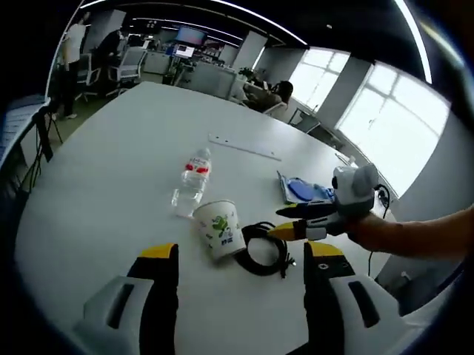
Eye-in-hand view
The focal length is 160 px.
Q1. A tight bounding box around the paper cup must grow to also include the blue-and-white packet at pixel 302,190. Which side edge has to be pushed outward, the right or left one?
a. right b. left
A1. a.

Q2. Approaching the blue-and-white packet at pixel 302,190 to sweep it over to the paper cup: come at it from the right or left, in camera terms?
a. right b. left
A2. a.

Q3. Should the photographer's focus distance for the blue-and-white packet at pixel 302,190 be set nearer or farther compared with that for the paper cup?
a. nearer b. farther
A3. b.

